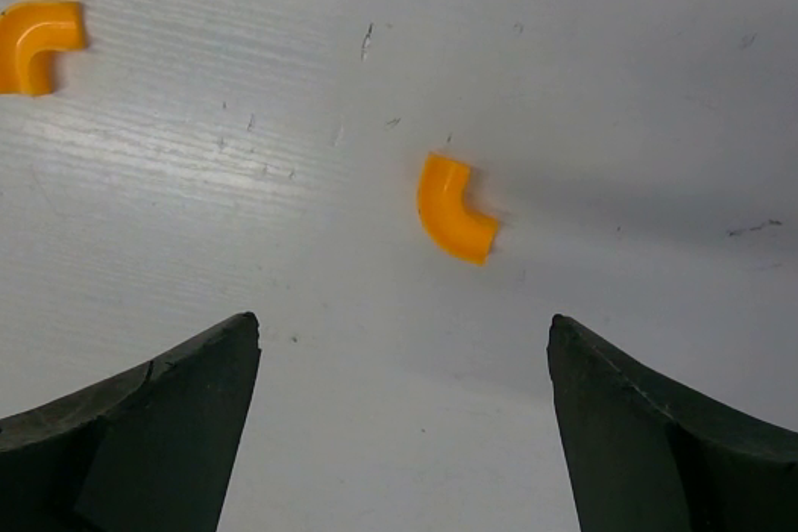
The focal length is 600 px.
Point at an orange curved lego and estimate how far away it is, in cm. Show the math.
Location: (37, 29)
Opposite edges: (36, 2), (36, 94)
Span in pixels = 94 - 2 = 92 px
Physical span: about 3.1 cm
Distance = focal length * physical span / span in pixels = 600 * 3.1 / 92 = 20.2 cm
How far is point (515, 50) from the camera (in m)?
0.193
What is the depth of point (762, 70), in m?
0.189
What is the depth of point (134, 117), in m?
0.214
